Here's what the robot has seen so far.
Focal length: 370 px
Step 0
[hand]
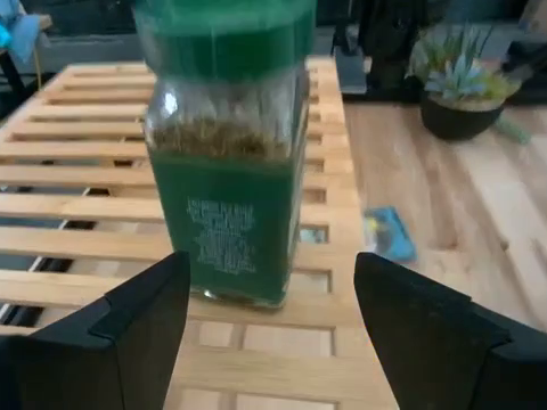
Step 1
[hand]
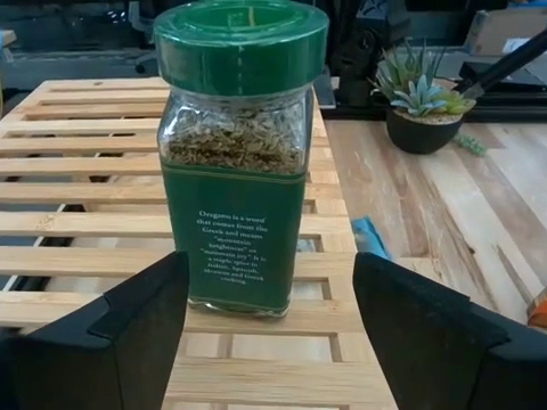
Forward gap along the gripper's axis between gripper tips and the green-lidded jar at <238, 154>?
About 0.6 centimeters
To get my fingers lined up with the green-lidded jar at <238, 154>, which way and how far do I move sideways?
0.8 centimeters to the left
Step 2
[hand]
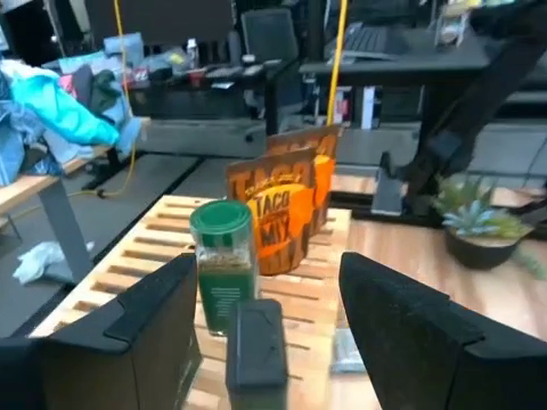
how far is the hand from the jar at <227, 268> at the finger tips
About 16.4 centimeters
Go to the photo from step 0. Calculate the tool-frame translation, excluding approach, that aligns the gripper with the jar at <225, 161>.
1.2 centimeters to the left, 3.3 centimeters up
